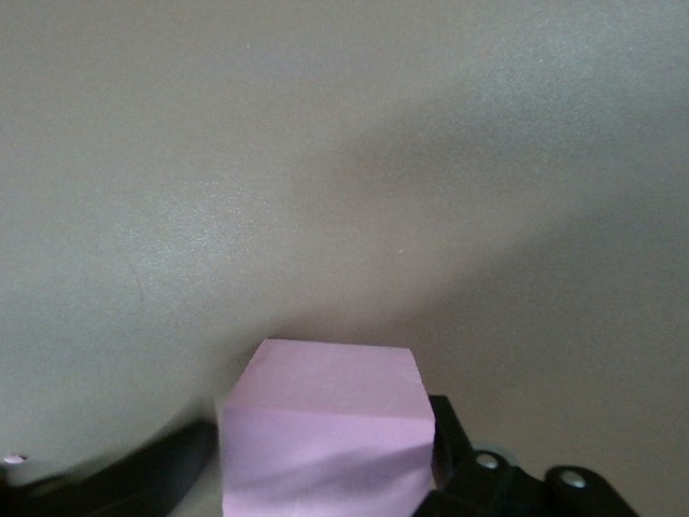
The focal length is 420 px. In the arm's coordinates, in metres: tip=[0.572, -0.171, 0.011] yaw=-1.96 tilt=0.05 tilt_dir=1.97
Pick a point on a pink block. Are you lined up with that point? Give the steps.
Pink block: pixel (323, 431)
Spot straight below the gripper: (321, 420)
Error right in the image ≈ 0.006 m
Error up in the image ≈ 0.020 m (measured in the arm's xy plane; from this camera angle, the point appears below the landing spot)
Image right, in the arm's axes = (cos(yaw), sin(yaw)) = (cos(-1.96), sin(-1.96)) = (-0.379, -0.925)
Image up, in the arm's axes = (-sin(yaw), cos(yaw)) = (0.925, -0.379)
Move = error right × image right + error up × image up = 0.006 × (-0.379, -0.925) + 0.020 × (0.925, -0.379) = (0.016, -0.013) m
Target = tip + move = (0.572, -0.171) + (0.016, -0.013) = (0.588, -0.184) m
Length of the move = √(0.016² + (-0.013)²) = 0.021 m
Lined up (within 0.02 m)? 0.021 ≥ 0.02, so no
